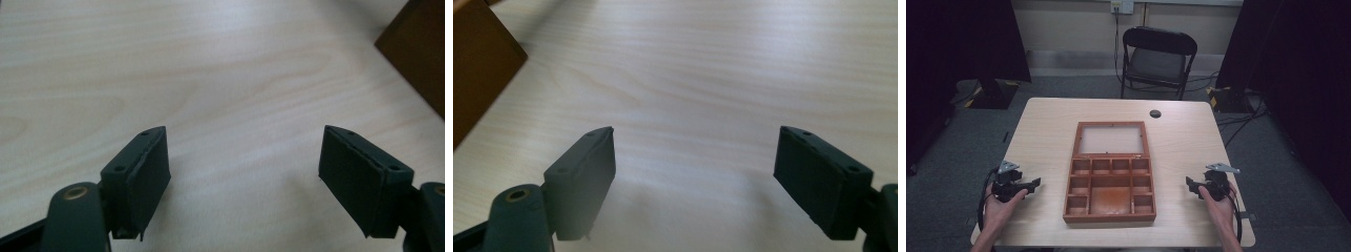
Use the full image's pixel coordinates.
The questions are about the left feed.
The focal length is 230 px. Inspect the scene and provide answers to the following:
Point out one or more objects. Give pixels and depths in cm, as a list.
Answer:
- box (417,50): 14.3 cm

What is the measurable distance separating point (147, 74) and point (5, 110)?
7.9cm

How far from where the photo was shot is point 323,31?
175 mm

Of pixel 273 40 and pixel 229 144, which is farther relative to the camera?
pixel 273 40

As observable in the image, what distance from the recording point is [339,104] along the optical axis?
143mm

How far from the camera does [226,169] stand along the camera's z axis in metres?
0.118

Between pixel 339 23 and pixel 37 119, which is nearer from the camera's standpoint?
pixel 37 119

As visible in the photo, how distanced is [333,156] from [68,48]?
0.562ft

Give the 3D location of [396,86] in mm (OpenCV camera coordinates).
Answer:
(118, -27, 153)

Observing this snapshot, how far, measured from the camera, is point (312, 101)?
14.3cm

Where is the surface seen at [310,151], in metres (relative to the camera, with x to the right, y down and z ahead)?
(0.049, 0.014, 0.127)

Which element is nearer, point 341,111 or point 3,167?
point 3,167

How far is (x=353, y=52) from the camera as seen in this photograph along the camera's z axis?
0.166 metres

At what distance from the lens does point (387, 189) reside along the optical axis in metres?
0.065

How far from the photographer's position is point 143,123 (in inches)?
5.03

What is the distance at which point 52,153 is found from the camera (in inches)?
4.56

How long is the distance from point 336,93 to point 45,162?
6.73 inches

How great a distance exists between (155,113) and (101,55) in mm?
60
